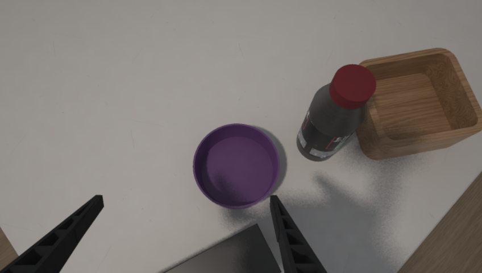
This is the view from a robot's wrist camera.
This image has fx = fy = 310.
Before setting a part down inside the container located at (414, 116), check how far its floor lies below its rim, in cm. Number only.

4

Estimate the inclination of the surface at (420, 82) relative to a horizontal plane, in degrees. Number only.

0

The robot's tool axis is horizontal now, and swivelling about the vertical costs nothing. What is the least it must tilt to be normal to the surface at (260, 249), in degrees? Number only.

90

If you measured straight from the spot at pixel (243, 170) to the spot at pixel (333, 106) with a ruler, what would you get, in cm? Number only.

13

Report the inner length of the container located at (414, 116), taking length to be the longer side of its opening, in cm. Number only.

9

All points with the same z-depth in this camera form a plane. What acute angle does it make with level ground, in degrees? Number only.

20

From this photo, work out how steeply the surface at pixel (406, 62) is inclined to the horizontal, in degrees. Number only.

90

